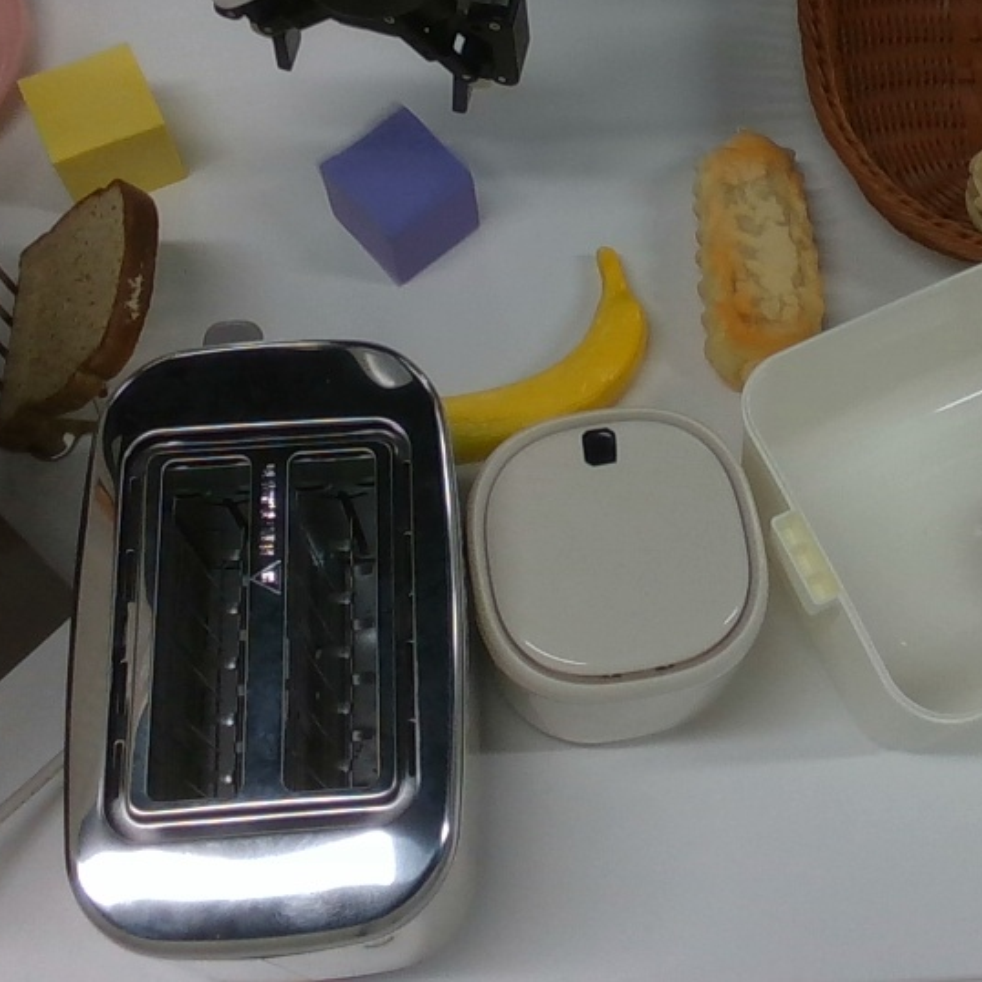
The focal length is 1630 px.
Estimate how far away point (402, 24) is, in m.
0.755
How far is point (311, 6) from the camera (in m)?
0.758
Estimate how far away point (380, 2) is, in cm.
71.3
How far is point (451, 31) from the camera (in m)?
0.783
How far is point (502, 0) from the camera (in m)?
0.750
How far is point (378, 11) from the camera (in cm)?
71.8
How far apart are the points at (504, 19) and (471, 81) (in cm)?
7.4
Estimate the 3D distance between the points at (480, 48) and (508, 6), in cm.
5.1
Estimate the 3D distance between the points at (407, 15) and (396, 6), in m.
0.040
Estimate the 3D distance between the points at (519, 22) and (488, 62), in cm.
2.9
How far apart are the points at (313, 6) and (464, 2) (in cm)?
7.1
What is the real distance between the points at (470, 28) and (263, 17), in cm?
10.0
